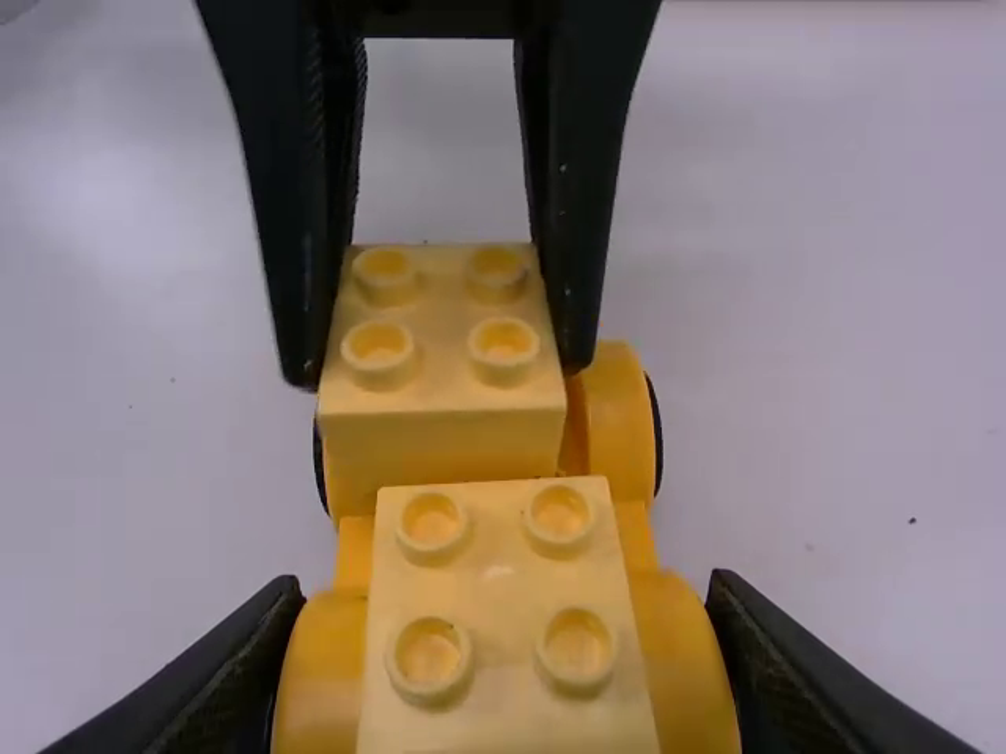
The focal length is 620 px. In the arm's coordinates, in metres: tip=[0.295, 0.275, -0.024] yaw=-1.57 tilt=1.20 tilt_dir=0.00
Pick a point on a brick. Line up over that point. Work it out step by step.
Brick: pixel (444, 355)
Going straight down, the gripper lands at: (509, 610)
Offset right in the picture ≈ -0.009 m
Offset up in the picture ≈ 0.021 m
Picture right, in the arm's axes = (cos(yaw), sin(yaw)) = (cos(-1.57), sin(-1.57)) = (0.001, -1.000)
Picture up, in the arm's axes = (-sin(yaw), cos(yaw)) = (1.000, 0.001)
Move = offset right * picture right + offset up * picture up = -0.009 * (0.001, -1.000) + 0.021 * (1.000, 0.001) = (0.021, 0.009) m
Goal = tip + move = (0.295, 0.275) + (0.021, 0.009) = (0.316, 0.284) m
Distance to move = sqrt(0.021^2 + 0.009^2) = 0.023 m
Lined up to begin with (within 0.02 m)? 0.023 >= 0.02, so no
